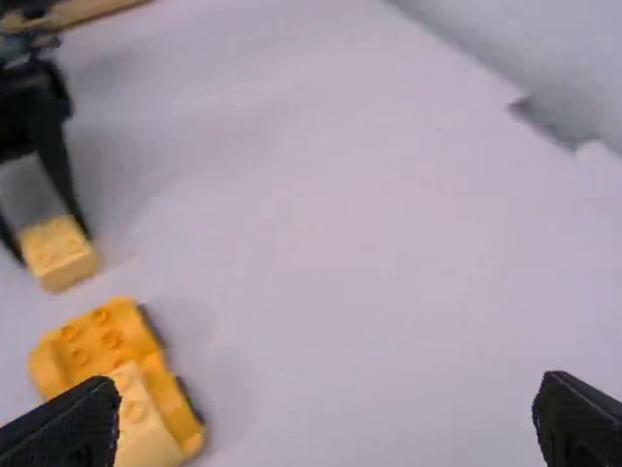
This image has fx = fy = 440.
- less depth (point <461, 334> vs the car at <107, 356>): The car at <107, 356>.
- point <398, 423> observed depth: 0.22 m.
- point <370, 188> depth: 0.31 m.
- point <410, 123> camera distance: 0.35 m.
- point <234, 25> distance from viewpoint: 0.43 m.
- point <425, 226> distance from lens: 0.29 m.
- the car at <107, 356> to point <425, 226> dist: 0.20 m.
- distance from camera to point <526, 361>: 0.24 m.
